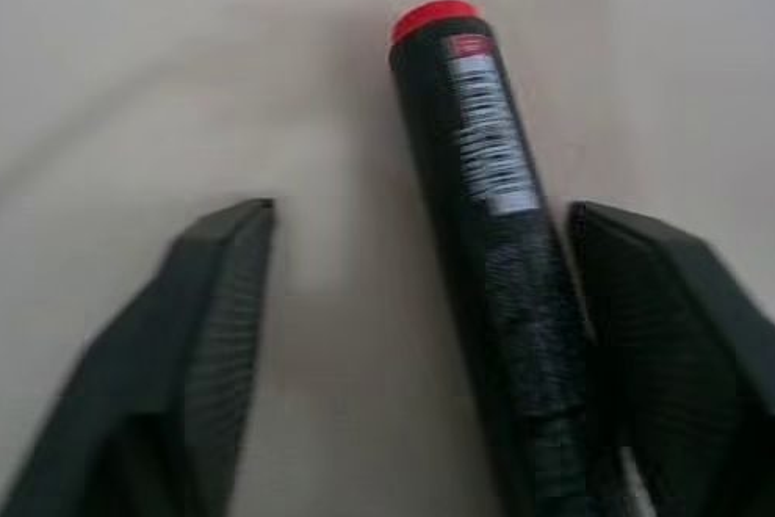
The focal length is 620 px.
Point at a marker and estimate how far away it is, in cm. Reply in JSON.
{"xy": [489, 218], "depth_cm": 8.7}
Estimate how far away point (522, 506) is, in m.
0.08
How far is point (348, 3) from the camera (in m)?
0.12
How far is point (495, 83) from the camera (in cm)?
9.7
